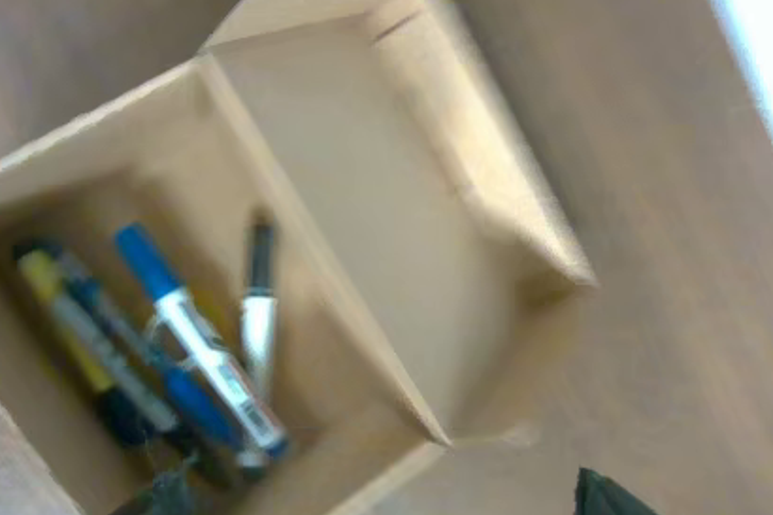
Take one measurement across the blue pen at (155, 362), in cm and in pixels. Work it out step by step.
Real size: about 14.7 cm
Endpoints: (40, 242), (237, 447)
Size in pixels = sqrt((237 - 40)^2 + (447 - 242)^2) = 284 px
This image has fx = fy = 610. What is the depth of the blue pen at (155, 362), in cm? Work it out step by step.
Distance from the camera = focal length * real size / size in pixels = 610 * 14.7 / 284 = 31.6 cm
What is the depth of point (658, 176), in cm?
41.5
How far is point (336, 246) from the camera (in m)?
0.26
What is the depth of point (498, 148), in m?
0.34
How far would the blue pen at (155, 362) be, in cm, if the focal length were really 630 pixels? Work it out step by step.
Distance from the camera = focal length * real size / size in pixels = 630 * 14.7 / 284 = 32.6 cm
